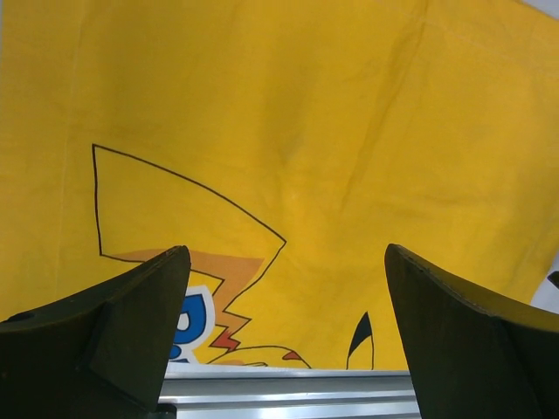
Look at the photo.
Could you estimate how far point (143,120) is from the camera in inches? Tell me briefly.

Estimated at 9.7 inches.

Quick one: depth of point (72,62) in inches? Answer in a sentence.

The camera is 8.8 inches from point (72,62).

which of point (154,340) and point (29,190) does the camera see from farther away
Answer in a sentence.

Point (29,190) is farther.

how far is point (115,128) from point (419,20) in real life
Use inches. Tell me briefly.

About 9.7 inches.

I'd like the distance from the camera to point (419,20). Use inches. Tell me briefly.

10.5 inches, roughly.

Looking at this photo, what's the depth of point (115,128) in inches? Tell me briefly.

Around 9.6 inches.

